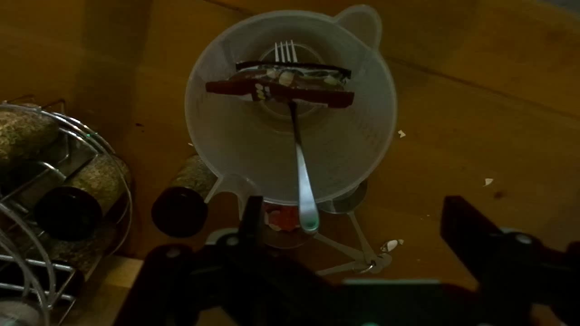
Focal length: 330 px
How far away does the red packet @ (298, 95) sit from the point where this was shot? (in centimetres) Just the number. 23.6
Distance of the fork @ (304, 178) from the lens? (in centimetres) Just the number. 24.4
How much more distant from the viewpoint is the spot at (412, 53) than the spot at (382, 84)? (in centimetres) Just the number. 10.5
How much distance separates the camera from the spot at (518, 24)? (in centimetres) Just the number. 30.8
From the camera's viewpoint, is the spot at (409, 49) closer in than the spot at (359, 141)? No.
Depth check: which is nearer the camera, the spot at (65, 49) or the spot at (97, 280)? spot at (65, 49)
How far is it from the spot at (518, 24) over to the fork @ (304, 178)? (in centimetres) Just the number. 25.3
